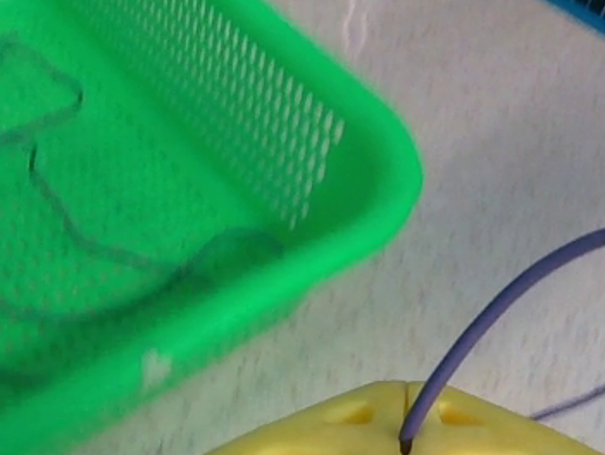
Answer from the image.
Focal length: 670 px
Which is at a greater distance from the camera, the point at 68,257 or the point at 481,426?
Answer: The point at 68,257
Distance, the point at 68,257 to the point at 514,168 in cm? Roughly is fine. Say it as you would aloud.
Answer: Twenty-eight centimetres
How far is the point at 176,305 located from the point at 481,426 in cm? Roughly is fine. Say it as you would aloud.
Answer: Twenty-six centimetres
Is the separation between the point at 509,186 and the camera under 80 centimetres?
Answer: Yes
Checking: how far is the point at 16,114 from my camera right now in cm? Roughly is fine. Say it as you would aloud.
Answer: Thirty-nine centimetres
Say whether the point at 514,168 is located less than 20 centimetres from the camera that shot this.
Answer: No
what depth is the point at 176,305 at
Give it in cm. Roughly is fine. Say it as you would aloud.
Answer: Thirty-two centimetres
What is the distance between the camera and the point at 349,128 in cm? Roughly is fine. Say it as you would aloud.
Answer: Thirty centimetres
